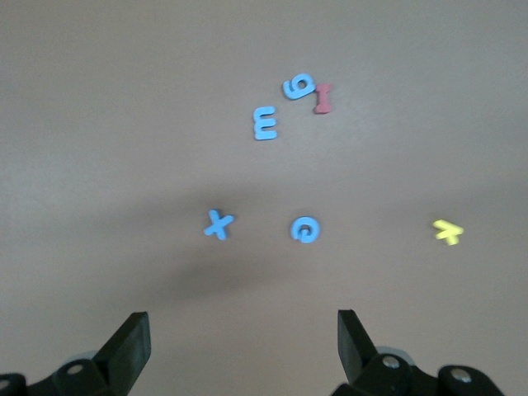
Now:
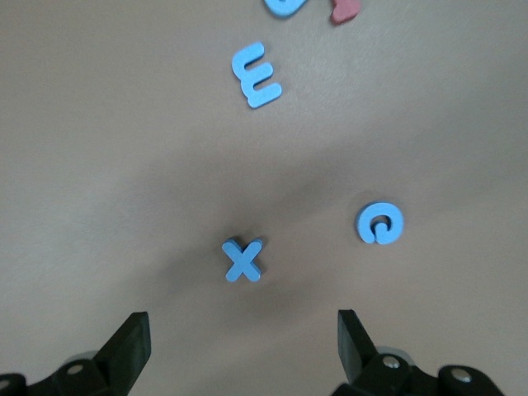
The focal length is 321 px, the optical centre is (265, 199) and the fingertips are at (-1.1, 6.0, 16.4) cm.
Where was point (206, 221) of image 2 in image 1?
[205, 193]
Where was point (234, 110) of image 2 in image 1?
[245, 137]
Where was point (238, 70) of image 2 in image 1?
[256, 116]
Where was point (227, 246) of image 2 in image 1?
[211, 212]
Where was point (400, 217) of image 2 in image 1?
[318, 229]
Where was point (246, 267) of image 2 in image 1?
[218, 229]
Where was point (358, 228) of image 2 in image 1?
[291, 229]
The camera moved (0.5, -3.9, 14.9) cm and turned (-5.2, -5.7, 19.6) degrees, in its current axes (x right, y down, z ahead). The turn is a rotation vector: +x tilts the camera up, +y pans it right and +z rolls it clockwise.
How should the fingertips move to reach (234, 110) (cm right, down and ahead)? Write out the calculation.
Same point in image 1: (245, 137)
Lens distortion: small
Without the rotation = (245, 137) rotated by (5.2, 5.7, -19.6) degrees = (251, 112)
Disparity in x = 251 - 234 = 17 px
Pixels from centre = 251 - 265 = -14 px
Depth = (focal length * move right - pixels from centre * move ahead) / disparity = (321 * 0.5 - (-14) * 14.9) / 17 = (160.5 - (-208.6)) / 17 = 369.1 / 17 = 21.7 cm
Right of the camera = (x - centre x) * depth / focal length = (234 - 265) * 21.7 / 321 = -2.1 cm
Down from the camera = (y - centre y) * depth / focal length = (110 - 199) * 21.7 / 321 = -6.0 cm
From the fingertips = (right, down, depth) - fingertips = (-2.1, -6.0, 21.7) - (-1.1, 6.0, 16.4) = (-1.0, -12.0, 5.3) cm
Between the fingers? no
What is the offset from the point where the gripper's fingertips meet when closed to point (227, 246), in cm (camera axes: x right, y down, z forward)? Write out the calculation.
Same point in image 1: (211, 212)
Lens distortion: small
Without the rotation = (211, 212) rotated by (5.2, 5.7, -19.6) degrees = (245, 195)
Disparity in y = 195 - 246 = -51 px
Pixels from centre = 195 - 199 = -4 px
Depth = (focal length * move down - pixels from centre * move ahead) / disparity = (321 * (-3.9) - (-4) * 14.9) / (-51) = (-1251.9 - (-59.6)) / (-51) = -1192.3 / (-51) = 23.4 cm
Right of the camera = (x - centre x) * depth / focal length = (227 - 265) * 23.4 / 321 = -2.8 cm
Down from the camera = (y - centre y) * depth / focal length = (246 - 199) * 23.4 / 321 = 3.4 cm
From the fingertips = (right, down, depth) - fingertips = (-2.8, 3.4, 23.4) - (-1.1, 6.0, 16.4) = (-1.7, -2.6, 7.0) cm
Between the fingers? no
